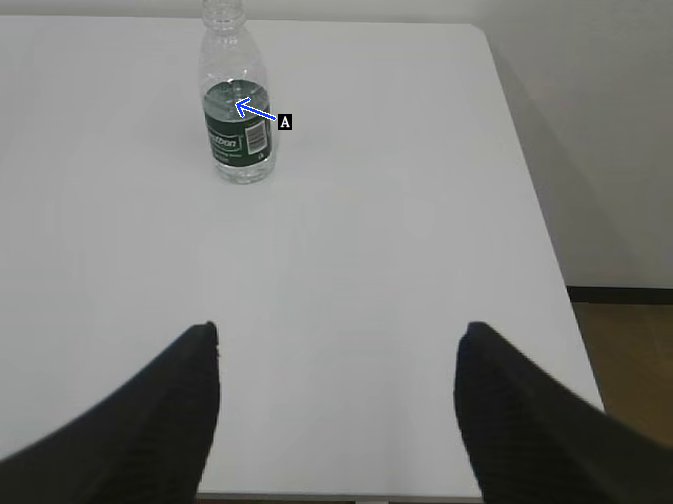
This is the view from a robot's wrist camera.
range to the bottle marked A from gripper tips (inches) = 14.0
